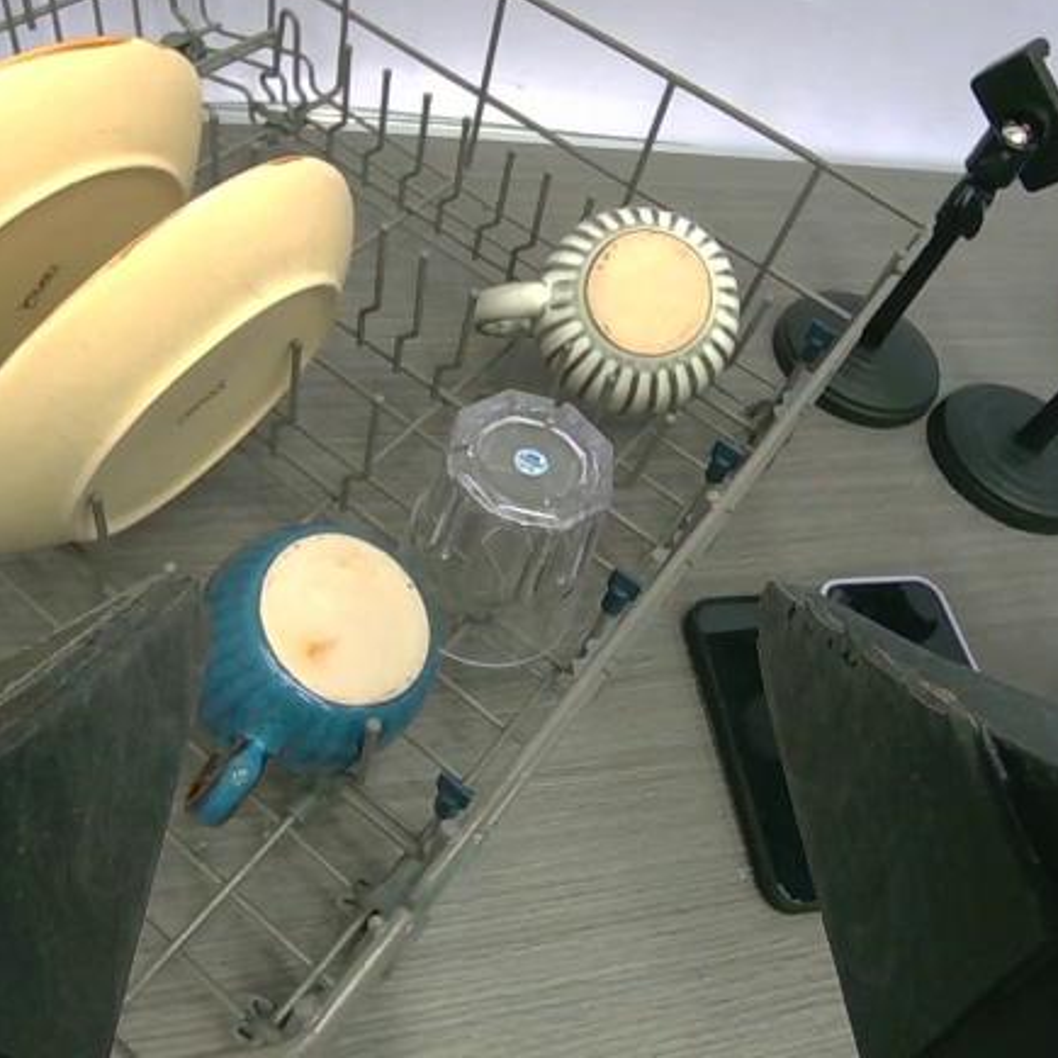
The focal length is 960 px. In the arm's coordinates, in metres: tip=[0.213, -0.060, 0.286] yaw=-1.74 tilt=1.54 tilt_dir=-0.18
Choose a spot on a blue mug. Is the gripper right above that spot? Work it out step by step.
Blue mug: pixel (319, 618)
Where the gripper would land: (356, 953)
Error right in the image: about -0.026 m
Error up in the image: about 0.078 m
Image right, in the arm's axes = (cos(yaw), sin(yaw)) = (cos(-1.74), sin(-1.74)) = (-0.168, -0.986)
Image up, in the arm's axes = (-sin(yaw), cos(yaw)) = (0.986, -0.168)
Move = error right * image right + error up * image up = -0.026 * (-0.168, -0.986) + 0.078 * (0.986, -0.168) = (0.081, 0.013) m
New position = tip + move = (0.213, -0.060) + (0.081, 0.013) = (0.294, -0.047) m
Length of the move = sqrt(0.081^2 + 0.013^2) = 0.082 m
Lined up (within 0.02 m)? 0.082 >= 0.02, so no
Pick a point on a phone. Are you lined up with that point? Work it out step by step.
Phone: pixel (908, 606)
Where the gripper would land: (356, 953)
Error right in the image: about 0.275 m
Error up in the image: about 0.176 m
Image right, in the arm's axes = (cos(yaw), sin(yaw)) = (cos(-1.74), sin(-1.74)) = (-0.168, -0.986)
Image up, in the arm's axes = (-sin(yaw), cos(yaw)) = (0.986, -0.168)
Move = error right * image right + error up * image up = 0.275 * (-0.168, -0.986) + 0.176 * (0.986, -0.168) = (0.127, -0.301) m
New position = tip + move = (0.213, -0.060) + (0.127, -0.301) = (0.340, -0.361) m
Length of the move = sqrt(0.127^2 + (-0.301)^2) = 0.327 m
Lined up (within 0.02 m)? 0.327 >= 0.02, so no
